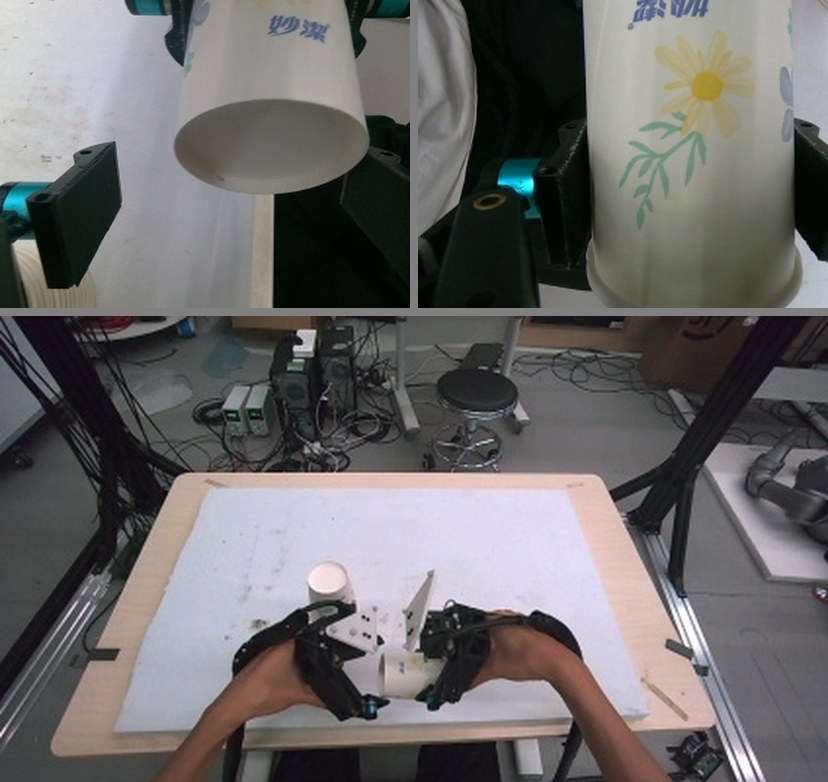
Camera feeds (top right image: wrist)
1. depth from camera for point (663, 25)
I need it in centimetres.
6.7 cm, roughly.
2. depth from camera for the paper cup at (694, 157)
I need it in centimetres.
Its depth is about 6.7 cm.
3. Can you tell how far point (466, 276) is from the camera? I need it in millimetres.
Somewhere near 54 mm.
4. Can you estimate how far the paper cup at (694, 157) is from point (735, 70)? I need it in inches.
Just about 0.8 in.
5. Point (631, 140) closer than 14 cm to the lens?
Yes
